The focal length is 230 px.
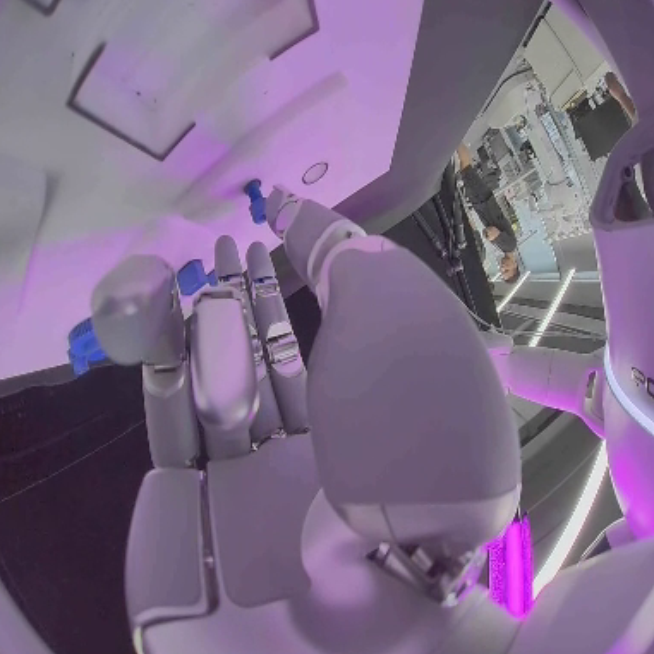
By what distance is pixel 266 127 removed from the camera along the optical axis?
0.097 m

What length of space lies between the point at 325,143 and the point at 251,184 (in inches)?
2.16

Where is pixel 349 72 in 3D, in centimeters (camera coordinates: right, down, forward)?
(1.2, -10.4, 9.0)

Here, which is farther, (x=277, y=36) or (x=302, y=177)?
(x=302, y=177)

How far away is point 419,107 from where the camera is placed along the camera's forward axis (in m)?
0.150

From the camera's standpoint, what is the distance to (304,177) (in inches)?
6.17

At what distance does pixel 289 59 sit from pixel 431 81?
0.126 meters

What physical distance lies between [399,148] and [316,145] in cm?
12.1

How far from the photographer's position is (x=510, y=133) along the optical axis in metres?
2.022

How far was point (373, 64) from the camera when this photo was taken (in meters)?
0.090

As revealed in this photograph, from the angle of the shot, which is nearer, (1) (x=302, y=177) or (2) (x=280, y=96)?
(2) (x=280, y=96)

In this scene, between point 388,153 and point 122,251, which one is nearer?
point 122,251

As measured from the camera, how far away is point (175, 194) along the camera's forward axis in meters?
0.101

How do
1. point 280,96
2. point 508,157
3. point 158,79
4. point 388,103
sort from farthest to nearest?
point 508,157 → point 388,103 → point 280,96 → point 158,79

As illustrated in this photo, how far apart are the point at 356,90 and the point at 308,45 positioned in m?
0.048

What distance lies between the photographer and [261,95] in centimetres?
7.8

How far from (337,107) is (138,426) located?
2.964 ft

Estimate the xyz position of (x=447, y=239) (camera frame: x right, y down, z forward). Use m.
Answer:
(0.372, -0.209, 0.635)

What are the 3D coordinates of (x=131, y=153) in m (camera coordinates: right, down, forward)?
(-0.082, -0.055, 0.064)

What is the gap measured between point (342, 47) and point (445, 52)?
3.54 inches

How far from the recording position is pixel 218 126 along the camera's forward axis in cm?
8.1

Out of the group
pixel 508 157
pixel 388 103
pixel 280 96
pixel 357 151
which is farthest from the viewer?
pixel 508 157

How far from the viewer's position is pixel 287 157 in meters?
0.126
